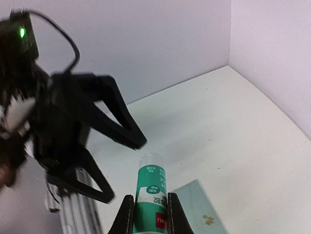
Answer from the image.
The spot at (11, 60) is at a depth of 12.2 centimetres.
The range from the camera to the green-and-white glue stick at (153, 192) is 8.9 centimetres.
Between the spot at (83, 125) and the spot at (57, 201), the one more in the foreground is the spot at (83, 125).
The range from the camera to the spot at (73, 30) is 41.0 centimetres.
